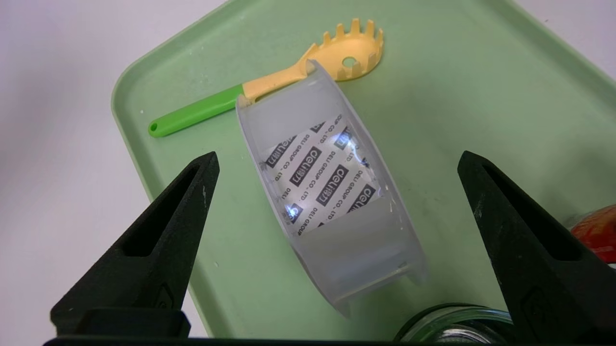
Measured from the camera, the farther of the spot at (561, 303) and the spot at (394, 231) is the spot at (394, 231).
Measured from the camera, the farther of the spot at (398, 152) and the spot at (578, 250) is the spot at (398, 152).
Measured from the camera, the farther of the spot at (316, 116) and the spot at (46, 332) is the spot at (46, 332).
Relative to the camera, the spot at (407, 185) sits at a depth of 7.5 in.
